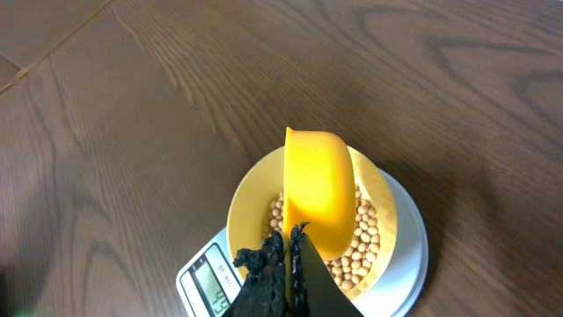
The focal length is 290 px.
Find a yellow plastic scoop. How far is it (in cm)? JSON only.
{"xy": [319, 197], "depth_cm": 11.9}
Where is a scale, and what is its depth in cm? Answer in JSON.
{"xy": [208, 280], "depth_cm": 26.9}
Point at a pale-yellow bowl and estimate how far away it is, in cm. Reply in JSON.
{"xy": [260, 186], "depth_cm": 23.6}
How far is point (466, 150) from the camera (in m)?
0.256
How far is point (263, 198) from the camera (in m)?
0.241
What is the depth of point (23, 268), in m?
0.395
